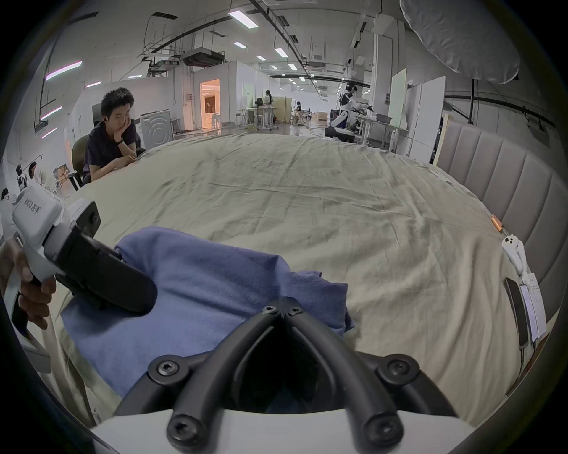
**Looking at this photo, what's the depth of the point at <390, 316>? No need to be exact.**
12 centimetres

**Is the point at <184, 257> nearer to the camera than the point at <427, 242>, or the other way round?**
the point at <184, 257>

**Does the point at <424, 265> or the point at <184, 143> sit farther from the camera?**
the point at <184, 143>

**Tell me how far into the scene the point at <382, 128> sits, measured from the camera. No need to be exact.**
378 centimetres

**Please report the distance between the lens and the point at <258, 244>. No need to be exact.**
19 centimetres

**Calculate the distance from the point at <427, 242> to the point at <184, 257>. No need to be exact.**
33 centimetres

